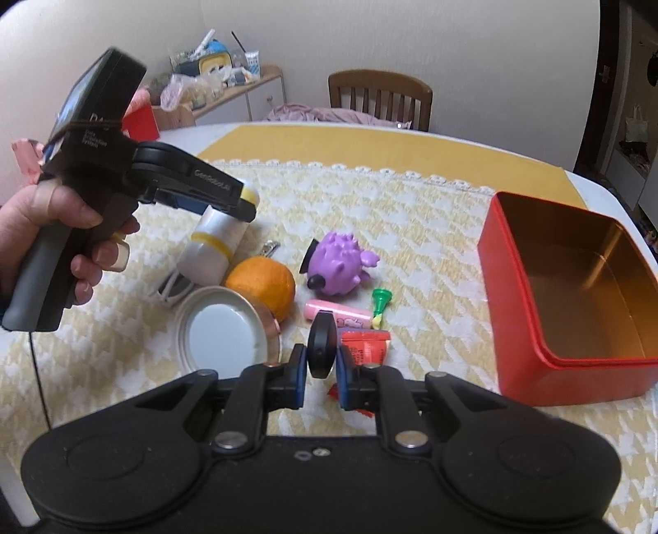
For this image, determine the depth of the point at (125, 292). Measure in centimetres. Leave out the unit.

28.3

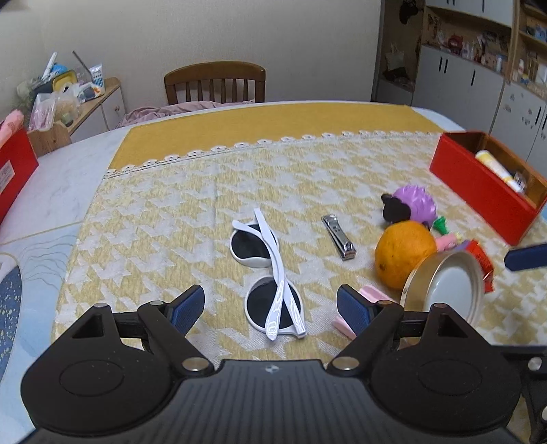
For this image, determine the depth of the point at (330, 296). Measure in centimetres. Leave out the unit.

19.1

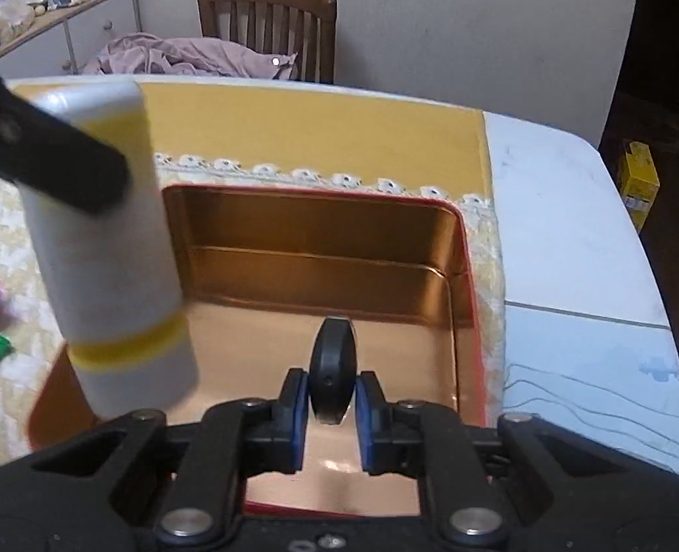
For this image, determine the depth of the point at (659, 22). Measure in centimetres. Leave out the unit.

201.8

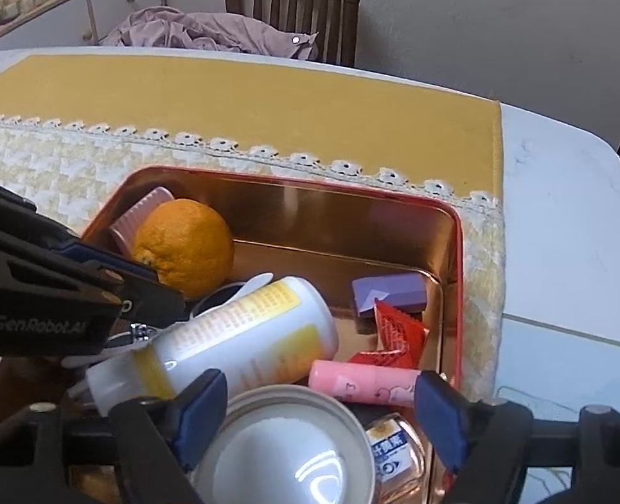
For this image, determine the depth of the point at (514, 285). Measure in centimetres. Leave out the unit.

28.2

